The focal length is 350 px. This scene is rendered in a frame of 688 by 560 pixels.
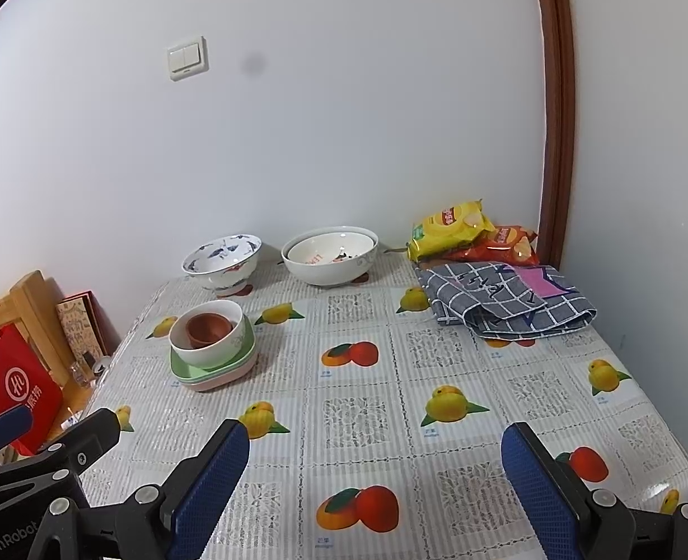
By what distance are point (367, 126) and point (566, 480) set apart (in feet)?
2.418

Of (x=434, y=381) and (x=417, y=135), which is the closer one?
(x=434, y=381)

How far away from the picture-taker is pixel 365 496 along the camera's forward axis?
0.987ft

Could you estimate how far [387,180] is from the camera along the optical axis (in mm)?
750

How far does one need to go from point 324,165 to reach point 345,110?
0.429ft

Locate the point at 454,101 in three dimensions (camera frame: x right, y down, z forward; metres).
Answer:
(0.228, -0.402, 0.662)

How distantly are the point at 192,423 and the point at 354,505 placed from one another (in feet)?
0.822

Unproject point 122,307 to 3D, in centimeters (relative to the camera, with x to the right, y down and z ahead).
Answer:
(-65.3, 5.4, 86.4)

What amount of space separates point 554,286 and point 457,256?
21.9 cm

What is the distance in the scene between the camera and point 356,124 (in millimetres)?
693

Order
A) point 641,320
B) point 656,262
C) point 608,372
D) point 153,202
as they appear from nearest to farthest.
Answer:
point 608,372 → point 656,262 → point 641,320 → point 153,202

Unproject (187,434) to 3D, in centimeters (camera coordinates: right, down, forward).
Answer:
(-21.4, 19.5, 39.5)

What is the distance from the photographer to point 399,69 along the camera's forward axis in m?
0.633

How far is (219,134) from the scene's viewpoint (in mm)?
689

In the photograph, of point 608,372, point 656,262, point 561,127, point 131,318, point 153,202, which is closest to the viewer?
point 608,372

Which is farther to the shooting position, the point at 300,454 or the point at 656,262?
the point at 656,262

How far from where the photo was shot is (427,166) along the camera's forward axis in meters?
0.733

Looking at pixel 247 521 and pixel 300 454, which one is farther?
pixel 300 454

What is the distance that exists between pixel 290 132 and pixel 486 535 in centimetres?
76.4

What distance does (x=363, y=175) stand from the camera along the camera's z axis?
0.746 m

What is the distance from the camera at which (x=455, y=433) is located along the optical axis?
0.352m

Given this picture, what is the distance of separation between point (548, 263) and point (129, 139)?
1.091m

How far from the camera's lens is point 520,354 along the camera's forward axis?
1.481ft
